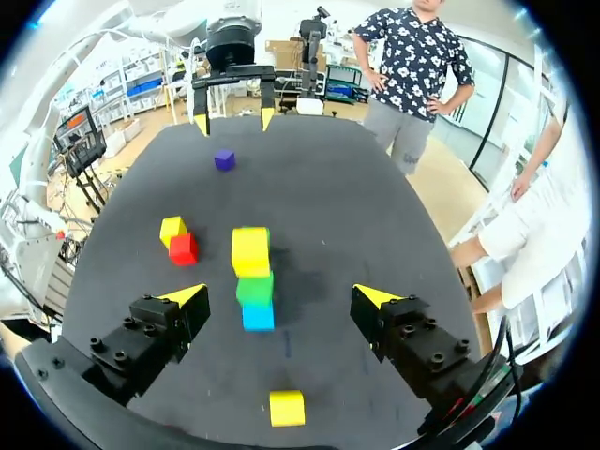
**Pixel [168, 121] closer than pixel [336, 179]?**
no

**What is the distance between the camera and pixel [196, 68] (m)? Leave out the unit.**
1.35

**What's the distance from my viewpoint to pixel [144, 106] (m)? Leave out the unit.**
2.90

